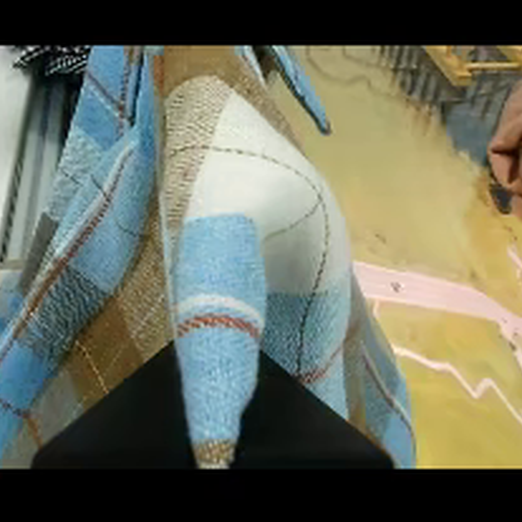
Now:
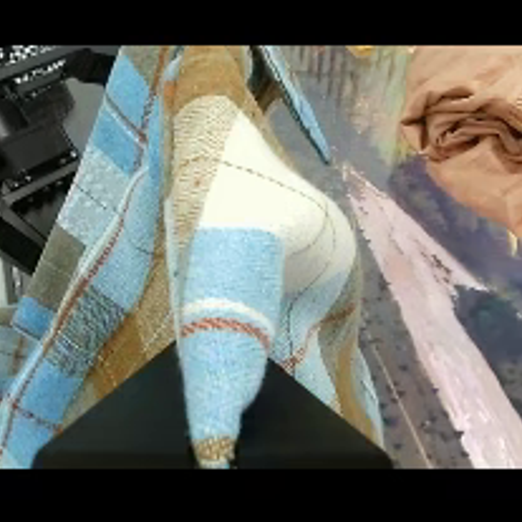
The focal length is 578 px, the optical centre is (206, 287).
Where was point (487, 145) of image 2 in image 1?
out of view
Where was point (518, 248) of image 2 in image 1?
out of view
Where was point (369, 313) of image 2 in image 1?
hidden
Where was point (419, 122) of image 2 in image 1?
[511, 154]
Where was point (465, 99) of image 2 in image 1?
out of view
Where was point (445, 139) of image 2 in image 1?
out of view
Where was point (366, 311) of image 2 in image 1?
hidden
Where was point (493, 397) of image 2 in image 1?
out of view
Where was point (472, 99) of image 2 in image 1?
out of view
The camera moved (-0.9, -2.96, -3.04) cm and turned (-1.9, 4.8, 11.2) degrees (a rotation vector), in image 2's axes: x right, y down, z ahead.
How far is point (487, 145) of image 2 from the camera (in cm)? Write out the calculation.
Same point in image 1: out of view, so can't triangulate
Depth by eye ≈ 59.8 cm
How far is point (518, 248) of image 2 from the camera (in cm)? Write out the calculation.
Same point in image 1: out of view, so can't triangulate
Depth by eye ≈ 52.7 cm
